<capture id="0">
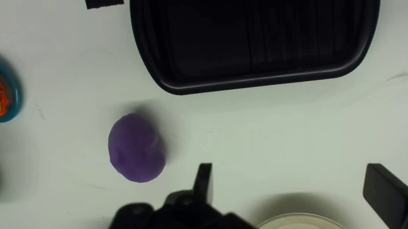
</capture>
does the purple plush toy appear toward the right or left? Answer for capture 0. left
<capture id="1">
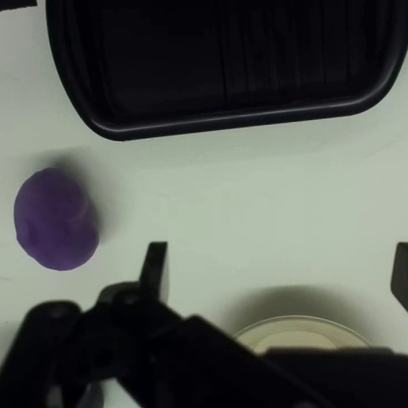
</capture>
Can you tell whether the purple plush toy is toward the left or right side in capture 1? left
